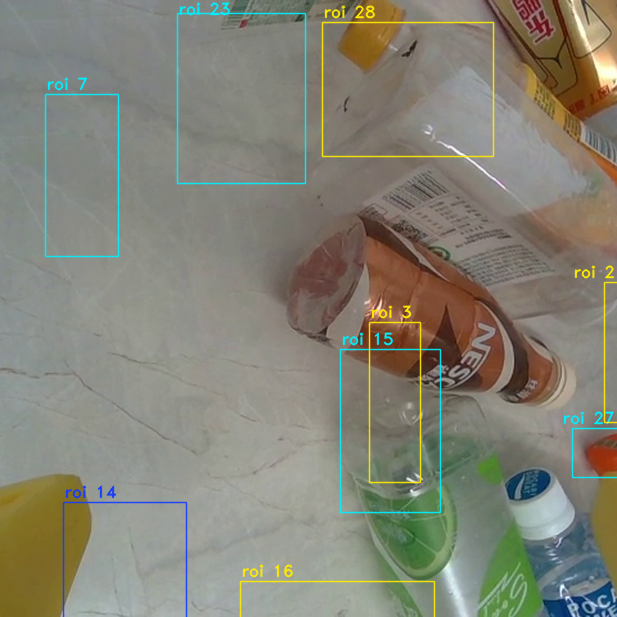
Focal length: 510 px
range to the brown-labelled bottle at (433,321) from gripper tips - 11.9 centimetres.
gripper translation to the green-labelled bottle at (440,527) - Right by 4.0 centimetres, down by 9.1 centimetres, forward by 7.2 centimetres.
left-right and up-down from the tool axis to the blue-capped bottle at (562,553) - Right by 10.7 centimetres, down by 13.6 centimetres.
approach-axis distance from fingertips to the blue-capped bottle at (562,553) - 9.5 centimetres.
